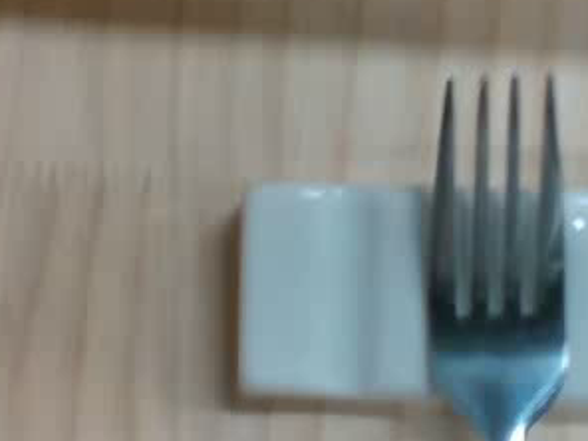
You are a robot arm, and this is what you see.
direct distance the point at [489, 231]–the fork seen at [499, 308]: 0.6in
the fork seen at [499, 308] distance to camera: 9.5in
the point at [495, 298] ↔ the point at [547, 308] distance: 0.4in
